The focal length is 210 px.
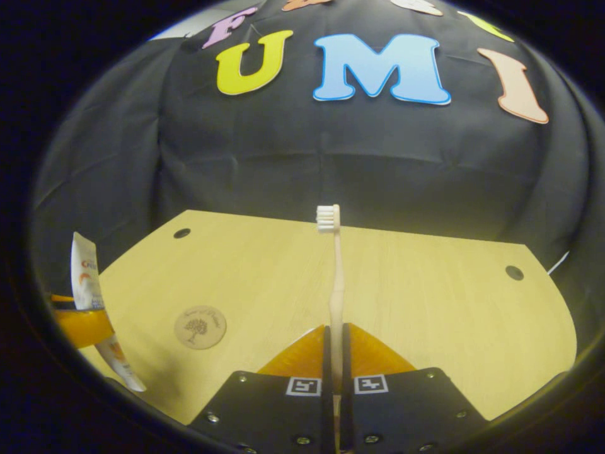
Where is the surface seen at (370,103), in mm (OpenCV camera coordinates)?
(157, -362, 406)

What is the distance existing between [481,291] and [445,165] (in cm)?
33.7

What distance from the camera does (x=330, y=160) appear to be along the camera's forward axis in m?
0.516

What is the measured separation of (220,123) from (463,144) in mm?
757

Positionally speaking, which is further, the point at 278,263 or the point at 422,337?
the point at 278,263

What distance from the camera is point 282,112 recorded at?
0.513 meters

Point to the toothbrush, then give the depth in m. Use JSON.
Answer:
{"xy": [337, 306], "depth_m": 0.134}

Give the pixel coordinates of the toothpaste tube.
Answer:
[87,277]

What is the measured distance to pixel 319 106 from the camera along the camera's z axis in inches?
18.34

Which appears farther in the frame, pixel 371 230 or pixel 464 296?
pixel 371 230

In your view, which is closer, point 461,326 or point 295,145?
point 461,326

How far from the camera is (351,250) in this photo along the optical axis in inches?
16.09

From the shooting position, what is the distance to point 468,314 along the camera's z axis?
20.7cm

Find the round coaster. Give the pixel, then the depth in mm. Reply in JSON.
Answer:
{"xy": [200, 326], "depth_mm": 242}

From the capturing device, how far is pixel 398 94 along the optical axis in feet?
1.186

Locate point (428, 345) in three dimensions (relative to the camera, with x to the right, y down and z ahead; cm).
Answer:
(15.7, 17.9, 18.4)

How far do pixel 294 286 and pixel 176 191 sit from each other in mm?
804

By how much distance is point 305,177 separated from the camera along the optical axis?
565 millimetres

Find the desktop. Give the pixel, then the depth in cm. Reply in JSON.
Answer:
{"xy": [434, 302], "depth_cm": 24.9}

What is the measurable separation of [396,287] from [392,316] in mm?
66

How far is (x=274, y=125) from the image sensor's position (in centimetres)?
53.9
